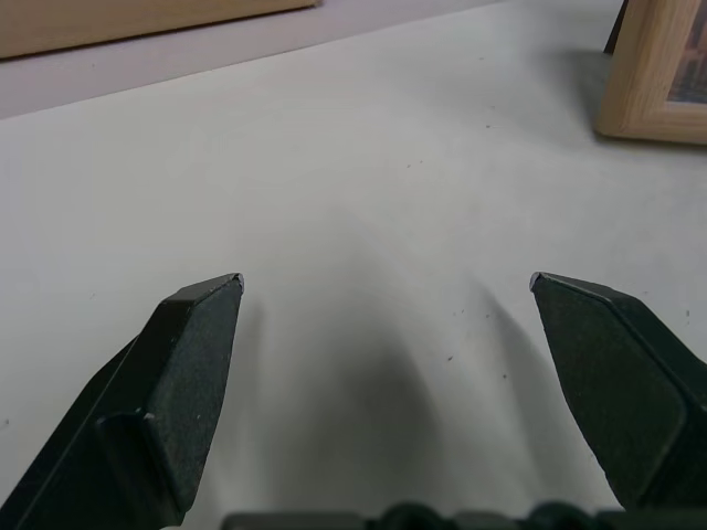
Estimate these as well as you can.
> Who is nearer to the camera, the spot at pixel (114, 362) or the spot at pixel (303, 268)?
the spot at pixel (114, 362)
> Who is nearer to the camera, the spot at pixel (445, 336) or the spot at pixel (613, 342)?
the spot at pixel (613, 342)
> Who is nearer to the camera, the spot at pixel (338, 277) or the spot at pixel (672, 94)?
the spot at pixel (338, 277)
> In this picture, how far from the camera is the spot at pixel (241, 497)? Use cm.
about 10 cm
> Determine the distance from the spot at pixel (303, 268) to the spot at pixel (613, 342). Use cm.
about 9 cm
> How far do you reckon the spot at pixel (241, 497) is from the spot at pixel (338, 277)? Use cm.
about 7 cm
